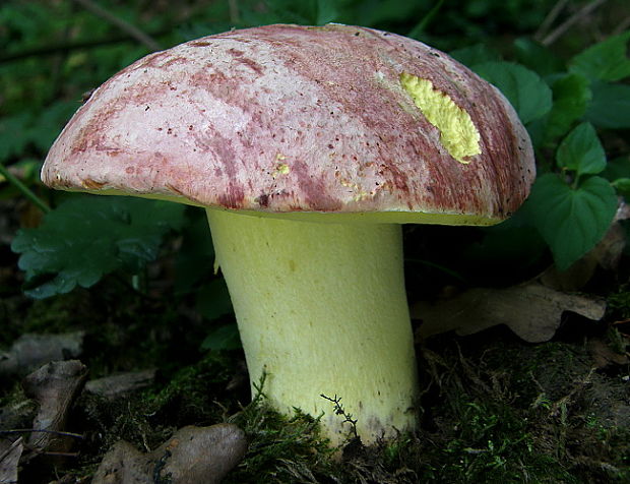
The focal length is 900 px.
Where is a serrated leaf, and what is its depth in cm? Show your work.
Pixel: (92, 241)
Opposite edges: (19, 265), (182, 210)
Size in pixels = sqrt((182 - 19)**2 + (265 - 210)**2) = 172 px
Physical size ~ 5.3 cm
Distance = focal length * physical size / size in pixels = 900 * 5.3 / 172 = 27.7 cm
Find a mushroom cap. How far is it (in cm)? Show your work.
Pixel: (302, 130)
Opposite edges: (70, 122), (529, 142)
Size in pixels = sqrt((529 - 70)**2 + (142 - 122)**2) = 459 px
Physical size ~ 10.6 cm
Distance = focal length * physical size / size in pixels = 900 * 10.6 / 459 = 20.8 cm
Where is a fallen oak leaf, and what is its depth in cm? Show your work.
Pixel: (505, 309)
Opposite edges: (412, 315), (605, 305)
Size in pixels = sqrt((605 - 412)**2 + (315 - 305)**2) = 193 px
Physical size ~ 5.8 cm
Distance = focal length * physical size / size in pixels = 900 * 5.8 / 193 = 27.0 cm
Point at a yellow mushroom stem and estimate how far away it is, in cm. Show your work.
Pixel: (323, 317)
Opposite edges: (250, 216), (398, 429)
Size in pixels = sqrt((398 - 250)**2 + (429 - 216)**2) = 259 px
Physical size ~ 7.0 cm
Distance = focal length * physical size / size in pixels = 900 * 7.0 / 259 = 24.3 cm
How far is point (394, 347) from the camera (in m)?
0.25
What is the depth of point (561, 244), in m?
0.25
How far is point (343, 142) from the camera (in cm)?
20.1
